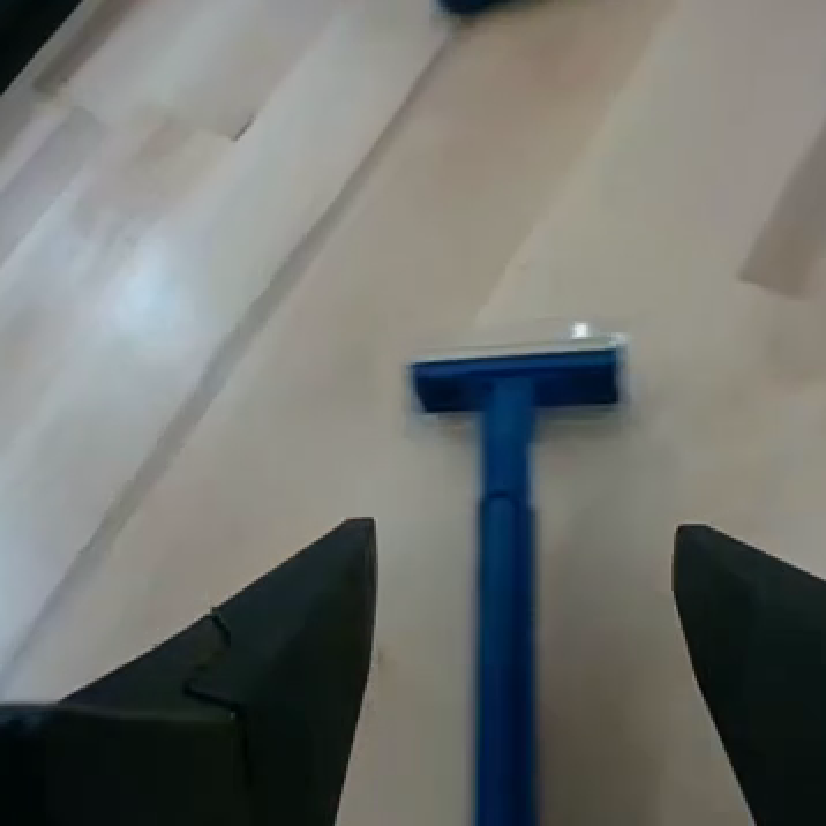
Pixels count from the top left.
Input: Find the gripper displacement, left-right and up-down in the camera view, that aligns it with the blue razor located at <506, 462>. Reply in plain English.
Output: Slide 0.2 centimetres left and 0.5 centimetres up.
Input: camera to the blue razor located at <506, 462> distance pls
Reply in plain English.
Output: Looks like 13.0 centimetres.
